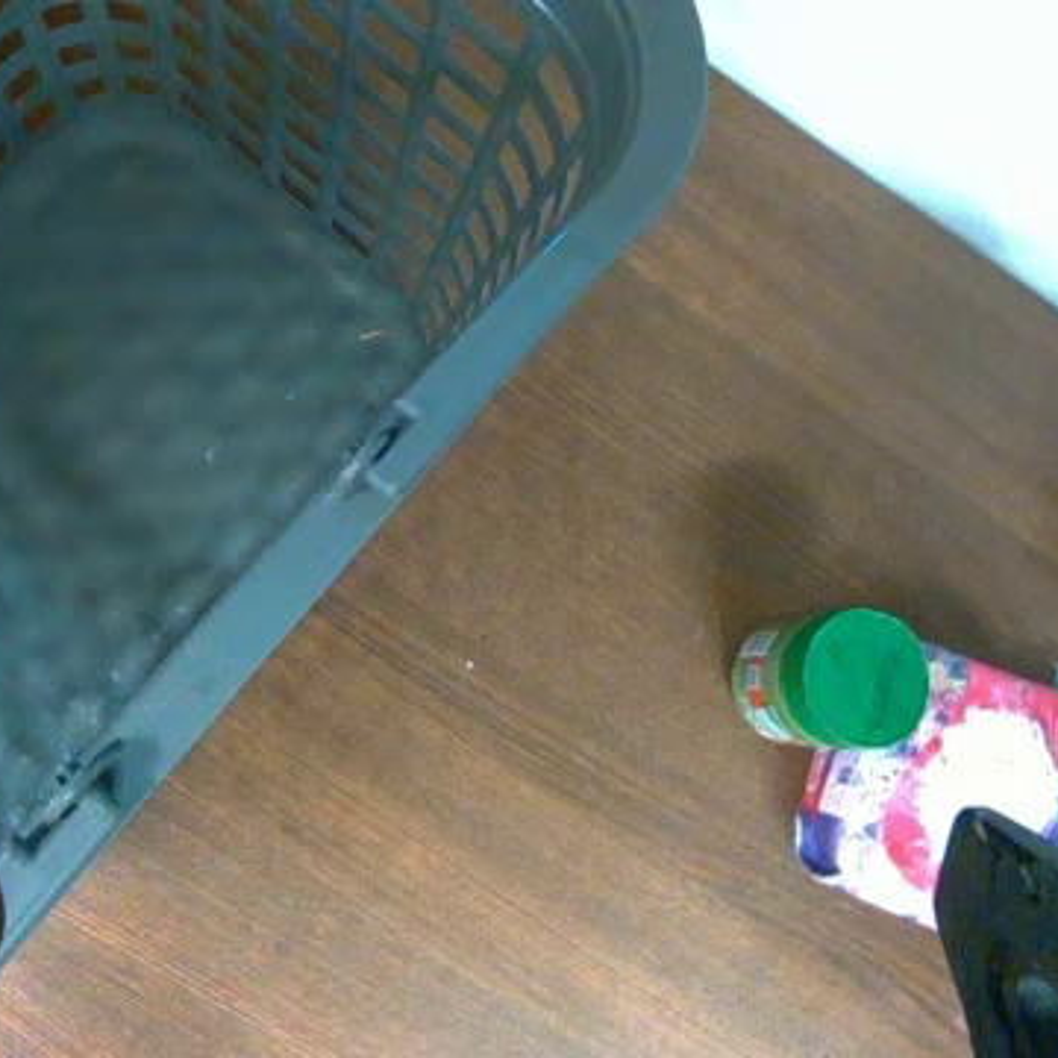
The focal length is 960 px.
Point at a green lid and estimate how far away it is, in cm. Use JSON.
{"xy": [856, 674], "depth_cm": 44.9}
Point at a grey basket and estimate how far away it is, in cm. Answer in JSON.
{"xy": [45, 292], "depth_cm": 46.8}
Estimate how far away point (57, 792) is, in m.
0.201
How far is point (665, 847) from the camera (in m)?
0.504
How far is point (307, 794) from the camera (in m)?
0.480
